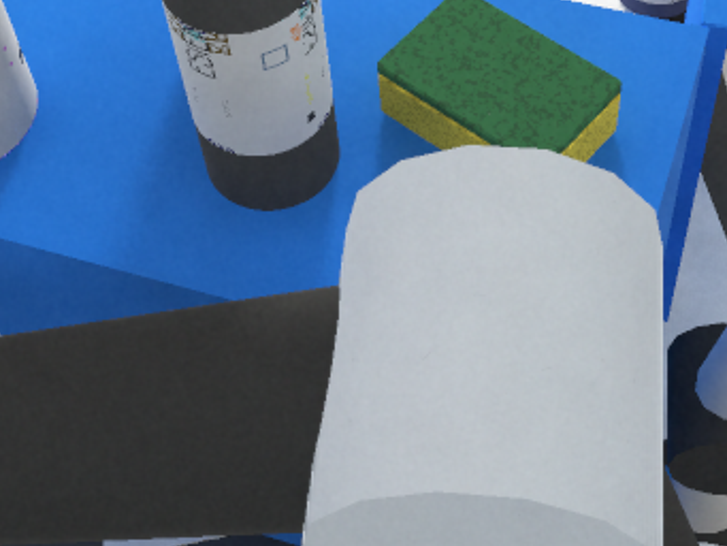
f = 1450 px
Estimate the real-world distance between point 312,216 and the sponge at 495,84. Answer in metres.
0.097
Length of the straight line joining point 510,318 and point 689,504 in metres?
0.422
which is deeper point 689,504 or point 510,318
point 689,504
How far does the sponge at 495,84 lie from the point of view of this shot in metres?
0.617
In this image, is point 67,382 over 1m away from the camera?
no
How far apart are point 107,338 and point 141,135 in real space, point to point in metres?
0.194
